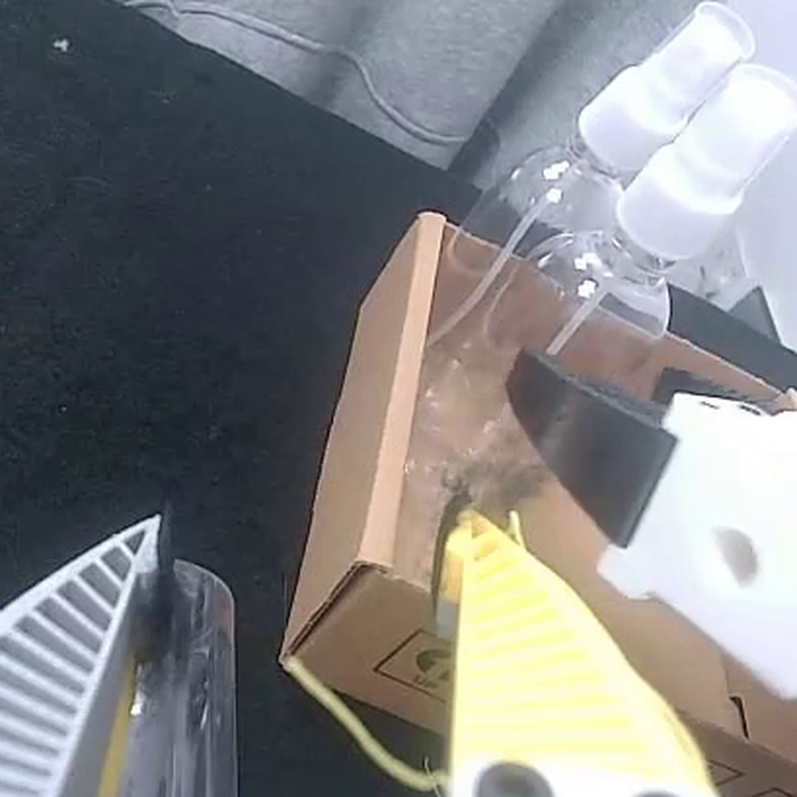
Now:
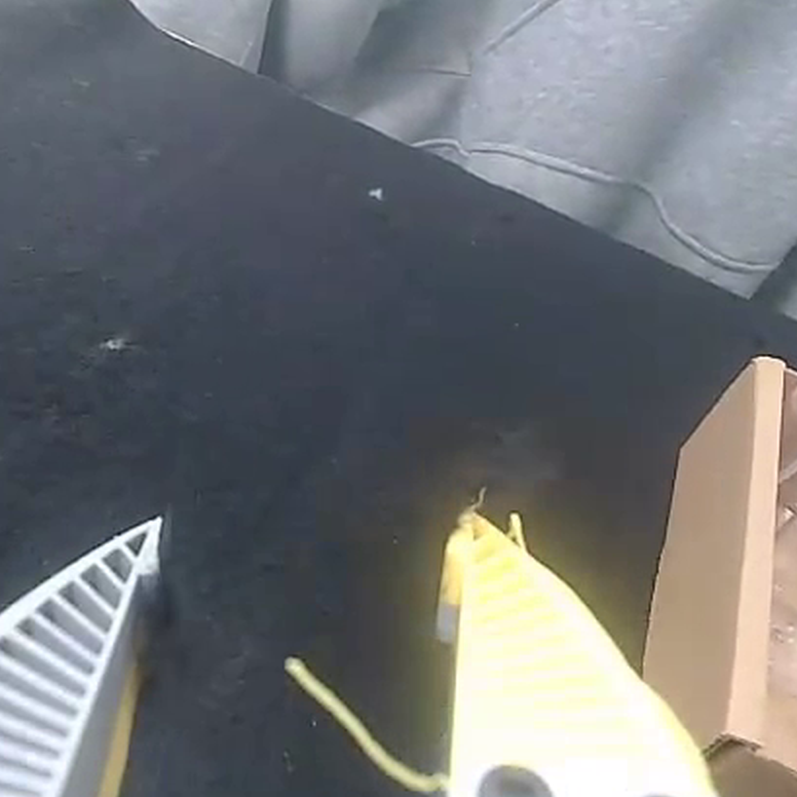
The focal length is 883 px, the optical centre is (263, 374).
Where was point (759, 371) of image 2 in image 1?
[422, 226]
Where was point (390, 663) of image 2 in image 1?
[56, 533]
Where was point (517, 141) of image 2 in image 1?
[226, 2]
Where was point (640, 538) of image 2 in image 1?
[317, 392]
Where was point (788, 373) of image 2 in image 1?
[447, 226]
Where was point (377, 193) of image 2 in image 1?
[62, 45]
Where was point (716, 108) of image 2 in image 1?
out of view
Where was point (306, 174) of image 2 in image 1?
out of view
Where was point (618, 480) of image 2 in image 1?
[300, 338]
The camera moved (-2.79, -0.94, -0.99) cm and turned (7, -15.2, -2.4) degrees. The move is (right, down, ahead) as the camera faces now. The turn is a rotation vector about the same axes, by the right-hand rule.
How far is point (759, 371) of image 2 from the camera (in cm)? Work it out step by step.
In image 1: (422, 226)
Lens distortion: small
Corrected for the turn = (422, 226) rotated by (-7, 15.2, 2.4) degrees = (683, 340)
Shift in x = 683 - 759 = -76 px
Pixels from centre = 683 - 263 = 420 px
Depth = (focal length × move right - pixels from centre × move ahead) / shift = (883 × (-2.79) - 420 × (-0.99)) / (-76) = (-2463.57 - (-415.8)) / (-76) = -2047.77 / (-76) = 26.9 cm
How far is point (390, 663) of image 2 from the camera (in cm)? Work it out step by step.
In image 1: (56, 533)
Lens distortion: small
Corrected for the turn = (56, 533) rotated by (-7, 15.2, 2.4) degrees = (283, 638)
Shift in x = 283 - 390 = -107 px
Pixels from centre = 283 - 263 = 20 px
Depth = (focal length × move right - pixels from centre × move ahead) / shift = (883 × (-2.79) - 20 × (-0.99)) / (-107) = (-2463.57 - (-19.8)) / (-107) = -2443.77 / (-107) = 22.8 cm
